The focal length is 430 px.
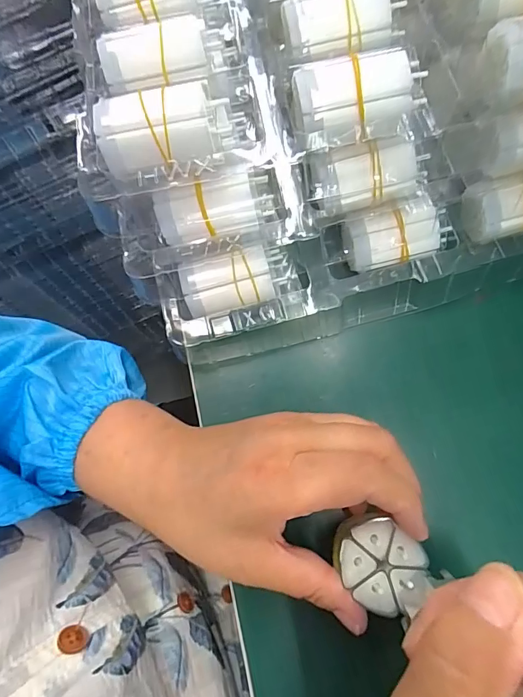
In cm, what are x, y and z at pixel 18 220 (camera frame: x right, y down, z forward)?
(-29.3, -15.6, 54.2)

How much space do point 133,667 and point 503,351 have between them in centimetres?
29.0

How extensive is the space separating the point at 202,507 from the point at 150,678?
93 mm

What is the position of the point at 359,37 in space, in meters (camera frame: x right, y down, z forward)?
(0.053, -0.167, 0.227)

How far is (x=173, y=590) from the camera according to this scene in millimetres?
270

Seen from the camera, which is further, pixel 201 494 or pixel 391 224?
pixel 391 224

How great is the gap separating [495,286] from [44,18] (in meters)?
0.424

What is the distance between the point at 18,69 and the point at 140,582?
0.439 meters

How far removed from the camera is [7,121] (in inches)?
17.34

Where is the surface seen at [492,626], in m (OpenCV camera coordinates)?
(0.060, 0.072, 0.108)

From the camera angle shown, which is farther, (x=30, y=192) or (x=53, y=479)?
(x=30, y=192)

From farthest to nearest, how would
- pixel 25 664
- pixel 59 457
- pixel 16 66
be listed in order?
pixel 16 66, pixel 59 457, pixel 25 664

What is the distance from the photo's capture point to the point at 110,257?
0.671 m

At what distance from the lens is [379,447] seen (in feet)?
0.642

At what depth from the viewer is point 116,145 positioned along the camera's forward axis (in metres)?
0.211

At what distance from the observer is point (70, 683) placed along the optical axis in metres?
0.184

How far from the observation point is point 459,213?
268 millimetres

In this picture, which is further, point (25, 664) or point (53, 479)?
point (53, 479)

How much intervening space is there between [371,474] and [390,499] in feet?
0.045

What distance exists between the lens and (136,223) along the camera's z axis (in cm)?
24.7

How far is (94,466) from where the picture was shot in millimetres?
229

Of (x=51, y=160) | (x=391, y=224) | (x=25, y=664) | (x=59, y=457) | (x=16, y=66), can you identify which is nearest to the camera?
(x=25, y=664)

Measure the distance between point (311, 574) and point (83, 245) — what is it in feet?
1.873
